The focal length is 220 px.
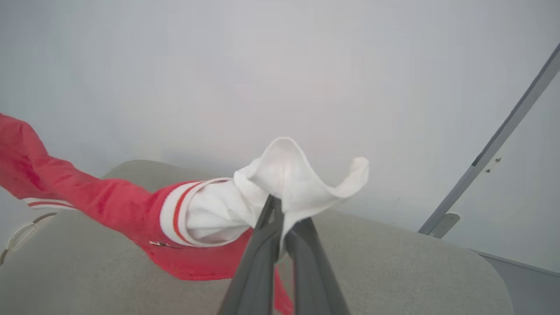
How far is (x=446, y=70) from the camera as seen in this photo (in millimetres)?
397

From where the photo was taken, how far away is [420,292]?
406 millimetres

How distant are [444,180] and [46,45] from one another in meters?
1.290

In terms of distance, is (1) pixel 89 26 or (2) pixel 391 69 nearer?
(2) pixel 391 69

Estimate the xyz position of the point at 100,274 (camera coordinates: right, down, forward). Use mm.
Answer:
(-364, 238, 429)

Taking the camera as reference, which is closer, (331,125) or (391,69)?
(391,69)

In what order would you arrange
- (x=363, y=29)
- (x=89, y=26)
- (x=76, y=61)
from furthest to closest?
(x=76, y=61), (x=89, y=26), (x=363, y=29)

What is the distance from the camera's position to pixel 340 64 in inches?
17.70

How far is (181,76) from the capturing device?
1.963ft

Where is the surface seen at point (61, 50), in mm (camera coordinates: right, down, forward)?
(-724, -354, 685)

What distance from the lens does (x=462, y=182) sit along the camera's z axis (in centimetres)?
58.6

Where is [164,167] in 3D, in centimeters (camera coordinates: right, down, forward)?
(-35.2, 3.1, 66.4)

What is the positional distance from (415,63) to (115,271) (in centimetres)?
72.0

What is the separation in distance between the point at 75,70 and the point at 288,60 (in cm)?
76.8

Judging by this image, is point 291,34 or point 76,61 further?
point 76,61

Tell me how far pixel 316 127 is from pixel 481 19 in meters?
0.359

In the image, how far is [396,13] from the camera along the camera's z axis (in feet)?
1.213

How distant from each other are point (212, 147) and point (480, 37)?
2.341ft

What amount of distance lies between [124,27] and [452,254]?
0.973 m

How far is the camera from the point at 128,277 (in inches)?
16.65

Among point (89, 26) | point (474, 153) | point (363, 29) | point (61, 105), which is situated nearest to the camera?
point (363, 29)

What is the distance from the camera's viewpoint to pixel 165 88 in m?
0.644

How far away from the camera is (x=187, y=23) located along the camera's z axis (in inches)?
19.62
